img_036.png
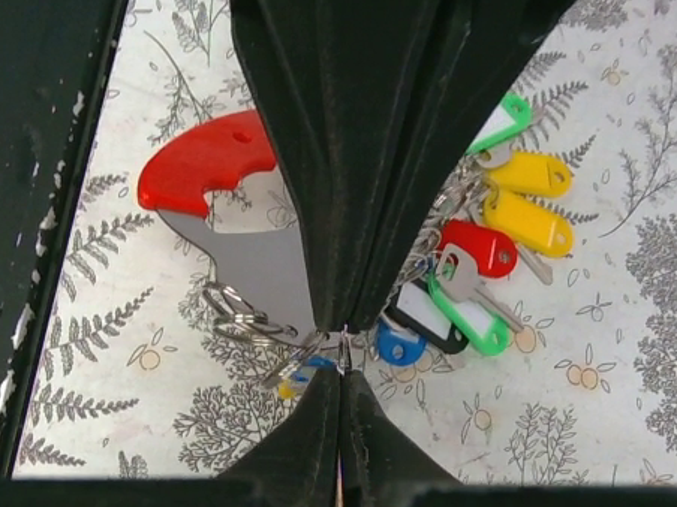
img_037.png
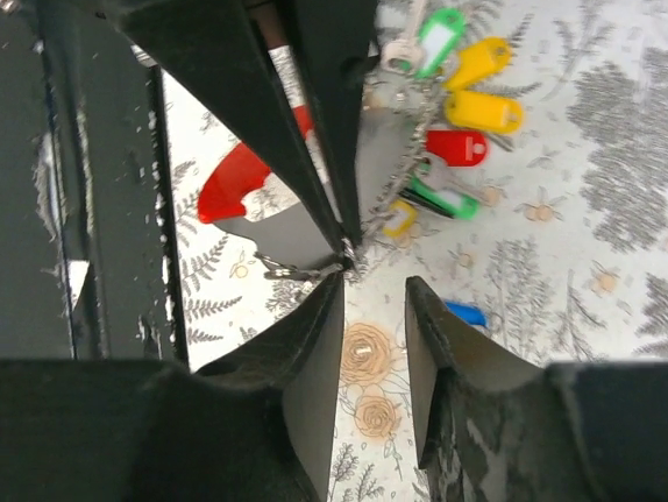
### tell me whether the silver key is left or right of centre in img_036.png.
right

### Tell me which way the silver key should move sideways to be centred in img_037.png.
left

